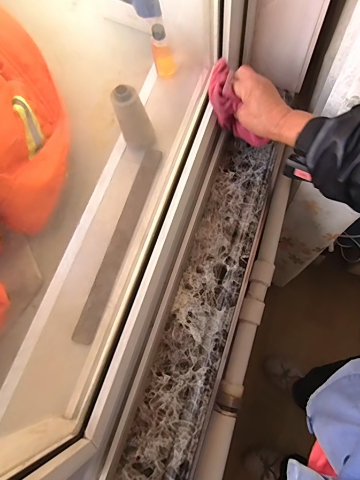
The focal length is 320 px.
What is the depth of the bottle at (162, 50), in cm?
59.0
